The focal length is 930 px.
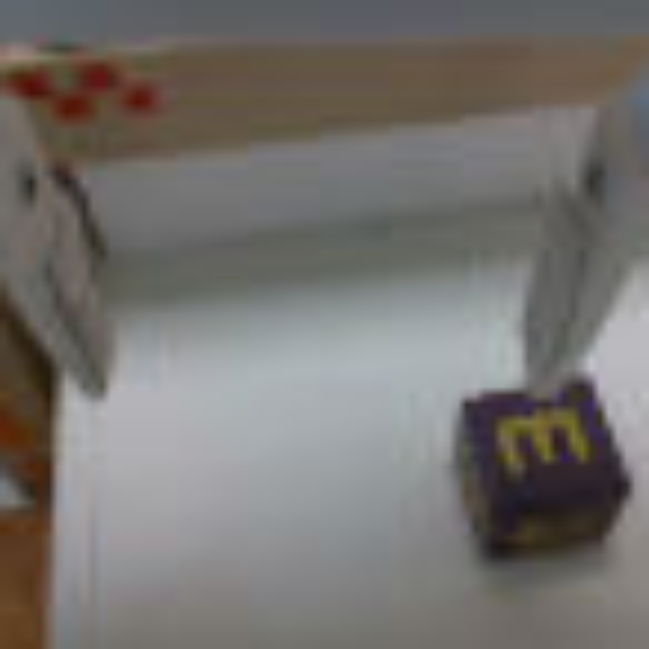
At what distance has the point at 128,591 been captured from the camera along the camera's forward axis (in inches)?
9.78

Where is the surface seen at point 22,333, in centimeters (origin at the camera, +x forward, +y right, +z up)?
(30.3, -9.6, -0.3)

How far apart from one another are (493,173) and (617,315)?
0.059 meters

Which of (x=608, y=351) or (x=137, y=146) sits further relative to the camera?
(x=608, y=351)

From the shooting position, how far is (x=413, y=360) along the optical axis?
282mm

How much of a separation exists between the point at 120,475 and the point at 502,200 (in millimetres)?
150

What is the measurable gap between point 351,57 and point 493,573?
138 mm

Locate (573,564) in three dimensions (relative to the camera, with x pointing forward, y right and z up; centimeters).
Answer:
(24.9, 6.7, -6.4)

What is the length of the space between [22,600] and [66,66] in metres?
0.194

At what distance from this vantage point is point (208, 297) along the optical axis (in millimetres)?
295

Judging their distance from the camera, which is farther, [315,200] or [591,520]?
[315,200]

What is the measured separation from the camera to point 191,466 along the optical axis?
0.266m

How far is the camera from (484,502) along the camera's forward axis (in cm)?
22.2

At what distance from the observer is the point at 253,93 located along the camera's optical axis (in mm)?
217

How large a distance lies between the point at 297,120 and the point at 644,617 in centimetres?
15.5

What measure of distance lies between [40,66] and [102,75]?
0.50 inches

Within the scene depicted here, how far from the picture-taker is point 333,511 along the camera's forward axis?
0.850ft

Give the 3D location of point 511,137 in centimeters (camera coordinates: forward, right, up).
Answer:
(28.3, 5.6, 5.7)

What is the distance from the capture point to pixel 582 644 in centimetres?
23.8

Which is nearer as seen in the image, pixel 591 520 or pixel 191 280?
pixel 591 520

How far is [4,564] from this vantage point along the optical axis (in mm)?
332
